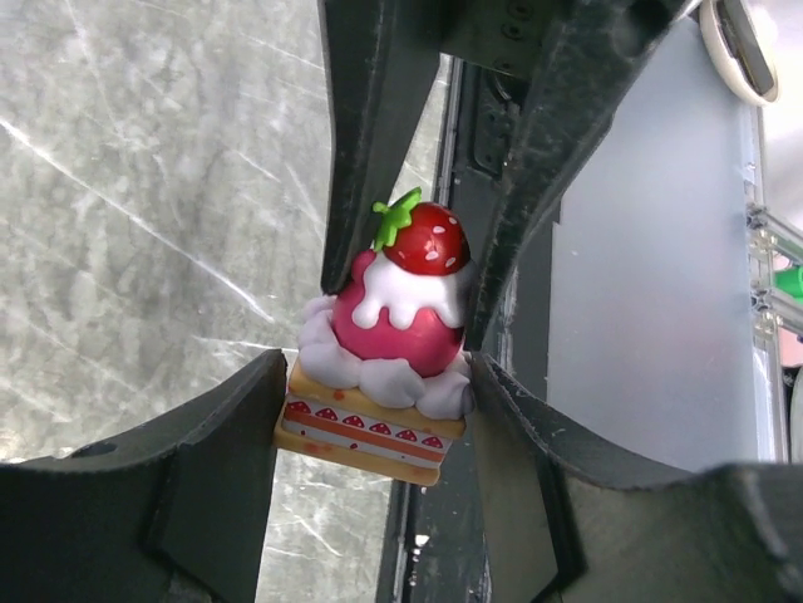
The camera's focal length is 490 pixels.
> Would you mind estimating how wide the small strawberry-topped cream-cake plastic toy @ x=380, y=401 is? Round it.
4 cm
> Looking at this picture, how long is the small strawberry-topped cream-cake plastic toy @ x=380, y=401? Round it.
7 cm
